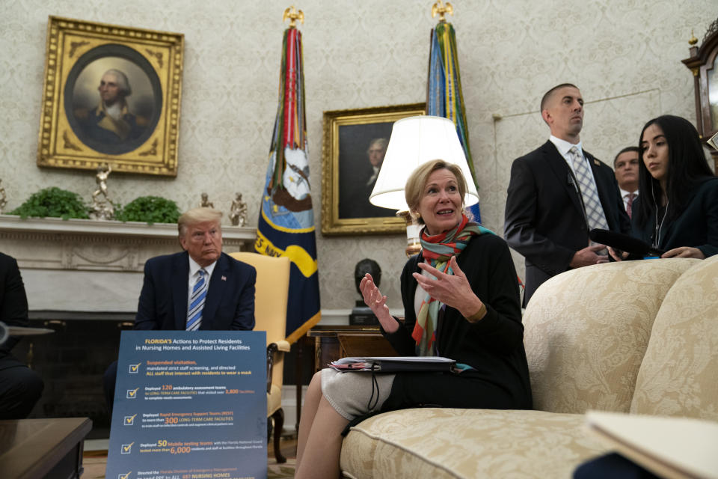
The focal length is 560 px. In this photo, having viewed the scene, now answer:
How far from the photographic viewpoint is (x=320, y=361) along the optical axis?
2.66m

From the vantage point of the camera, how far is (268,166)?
182 inches

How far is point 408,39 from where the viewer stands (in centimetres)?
504

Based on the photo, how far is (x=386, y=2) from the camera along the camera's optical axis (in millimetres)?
5133

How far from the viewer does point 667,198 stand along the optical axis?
224cm

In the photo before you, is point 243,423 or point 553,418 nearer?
point 553,418

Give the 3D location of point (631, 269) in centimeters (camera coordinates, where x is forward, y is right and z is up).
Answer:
(172, 84, -9)

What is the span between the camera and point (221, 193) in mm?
5008

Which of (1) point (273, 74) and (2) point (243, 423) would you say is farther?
(1) point (273, 74)

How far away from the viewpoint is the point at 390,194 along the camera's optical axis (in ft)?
9.29

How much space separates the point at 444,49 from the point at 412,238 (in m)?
2.13

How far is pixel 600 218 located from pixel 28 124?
4573mm

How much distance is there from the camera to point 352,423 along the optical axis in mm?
1645

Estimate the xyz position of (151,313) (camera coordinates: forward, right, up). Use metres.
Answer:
(3.18, -1.18, -0.42)

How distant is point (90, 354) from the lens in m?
4.53

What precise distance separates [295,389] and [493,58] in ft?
10.7

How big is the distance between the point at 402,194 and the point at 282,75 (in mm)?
2272

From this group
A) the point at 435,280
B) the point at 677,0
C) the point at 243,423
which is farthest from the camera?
the point at 677,0

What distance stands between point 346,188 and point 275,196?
0.72m

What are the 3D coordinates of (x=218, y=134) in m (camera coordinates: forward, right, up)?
(5.09, -1.28, 0.96)

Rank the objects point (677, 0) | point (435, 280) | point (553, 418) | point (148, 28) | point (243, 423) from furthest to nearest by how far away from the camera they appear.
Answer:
point (148, 28)
point (677, 0)
point (243, 423)
point (435, 280)
point (553, 418)

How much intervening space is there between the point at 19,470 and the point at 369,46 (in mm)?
4557

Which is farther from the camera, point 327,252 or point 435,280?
point 327,252
